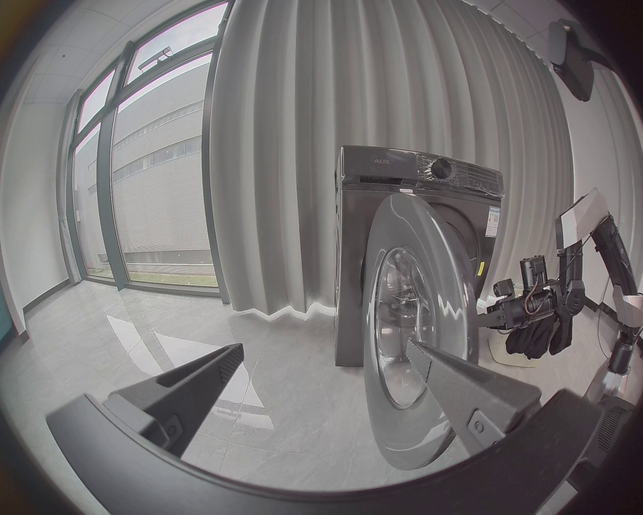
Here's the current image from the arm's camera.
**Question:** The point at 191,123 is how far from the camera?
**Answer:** 33.6 in

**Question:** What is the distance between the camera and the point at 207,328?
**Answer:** 35.4 in

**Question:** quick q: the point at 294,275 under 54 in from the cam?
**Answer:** yes

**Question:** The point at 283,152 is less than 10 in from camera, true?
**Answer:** no

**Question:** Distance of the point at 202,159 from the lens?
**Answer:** 33.3 in

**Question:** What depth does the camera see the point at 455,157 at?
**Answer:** 31.1 in

